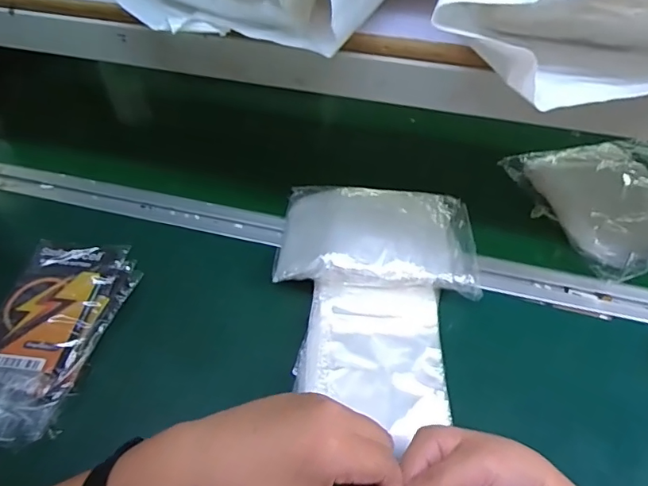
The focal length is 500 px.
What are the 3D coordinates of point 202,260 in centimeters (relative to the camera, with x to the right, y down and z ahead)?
(-12.7, 1.8, 52.0)

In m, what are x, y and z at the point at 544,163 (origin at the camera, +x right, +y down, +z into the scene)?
(0.252, -0.092, 0.579)

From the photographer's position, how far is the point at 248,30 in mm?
380

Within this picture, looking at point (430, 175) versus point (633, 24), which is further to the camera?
point (430, 175)

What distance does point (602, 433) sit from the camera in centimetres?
42.3

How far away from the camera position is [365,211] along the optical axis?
51.1 centimetres

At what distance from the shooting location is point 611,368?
459 mm

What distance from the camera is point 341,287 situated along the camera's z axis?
48.4 cm

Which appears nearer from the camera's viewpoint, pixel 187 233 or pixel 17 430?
pixel 17 430

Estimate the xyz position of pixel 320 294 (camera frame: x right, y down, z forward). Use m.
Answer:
(-0.004, 0.049, 0.480)

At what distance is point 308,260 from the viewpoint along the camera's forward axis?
1.591ft

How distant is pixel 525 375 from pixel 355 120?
1.996 ft

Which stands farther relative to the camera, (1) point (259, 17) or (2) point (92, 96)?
(2) point (92, 96)

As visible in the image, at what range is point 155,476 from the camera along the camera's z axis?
0.276 metres

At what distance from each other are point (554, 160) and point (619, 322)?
20.0 cm

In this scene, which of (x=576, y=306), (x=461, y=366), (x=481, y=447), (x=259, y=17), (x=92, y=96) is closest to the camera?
(x=481, y=447)

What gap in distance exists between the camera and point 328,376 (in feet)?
1.403

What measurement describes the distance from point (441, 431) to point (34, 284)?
37.7cm

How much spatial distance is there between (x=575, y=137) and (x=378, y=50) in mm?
407

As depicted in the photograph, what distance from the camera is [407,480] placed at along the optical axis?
0.310 metres

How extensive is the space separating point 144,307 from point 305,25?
0.972ft

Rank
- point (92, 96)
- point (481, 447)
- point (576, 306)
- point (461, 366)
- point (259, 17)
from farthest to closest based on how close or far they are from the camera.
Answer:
point (92, 96)
point (576, 306)
point (461, 366)
point (259, 17)
point (481, 447)

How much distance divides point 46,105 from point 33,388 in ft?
1.929
